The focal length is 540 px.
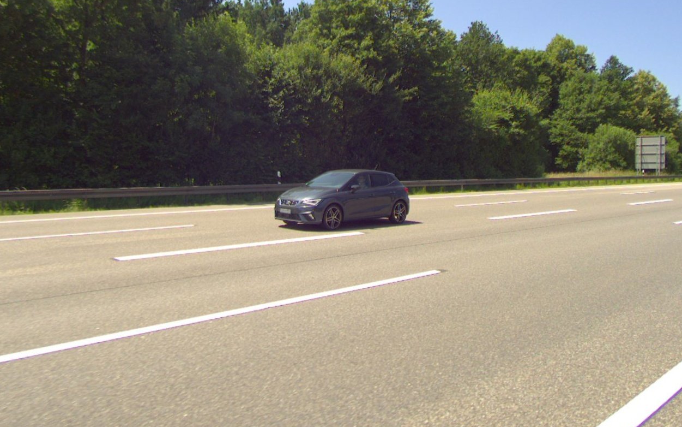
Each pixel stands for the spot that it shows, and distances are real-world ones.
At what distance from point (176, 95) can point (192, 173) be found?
3.81m

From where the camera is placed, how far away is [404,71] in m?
38.5

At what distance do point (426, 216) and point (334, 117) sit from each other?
17989mm

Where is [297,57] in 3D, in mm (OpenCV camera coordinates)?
(-2586, -8818, 31247)

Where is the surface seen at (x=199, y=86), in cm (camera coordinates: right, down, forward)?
(-738, -633, 2720)

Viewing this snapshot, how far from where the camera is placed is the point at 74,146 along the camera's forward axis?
75.4 feet

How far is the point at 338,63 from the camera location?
32.0m

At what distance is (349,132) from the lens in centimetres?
3454

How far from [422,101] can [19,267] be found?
32.6 meters

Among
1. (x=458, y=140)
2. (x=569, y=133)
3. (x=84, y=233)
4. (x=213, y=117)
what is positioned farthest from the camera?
(x=569, y=133)

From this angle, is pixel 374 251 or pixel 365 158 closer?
pixel 374 251

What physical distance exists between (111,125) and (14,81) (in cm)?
436

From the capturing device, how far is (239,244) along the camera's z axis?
1051cm

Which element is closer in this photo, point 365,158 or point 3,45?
point 3,45

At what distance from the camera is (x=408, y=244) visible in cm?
1087

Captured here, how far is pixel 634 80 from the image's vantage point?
78.5 m

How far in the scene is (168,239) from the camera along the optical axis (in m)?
11.0

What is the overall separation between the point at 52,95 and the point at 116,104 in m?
3.03

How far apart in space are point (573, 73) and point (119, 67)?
73535 mm

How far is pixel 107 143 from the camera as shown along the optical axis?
2390 centimetres

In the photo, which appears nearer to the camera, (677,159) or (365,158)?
(365,158)

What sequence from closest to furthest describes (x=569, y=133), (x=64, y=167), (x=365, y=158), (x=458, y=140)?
1. (x=64, y=167)
2. (x=365, y=158)
3. (x=458, y=140)
4. (x=569, y=133)

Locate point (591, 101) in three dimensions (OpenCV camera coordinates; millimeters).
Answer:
(33914, -14831, 76493)
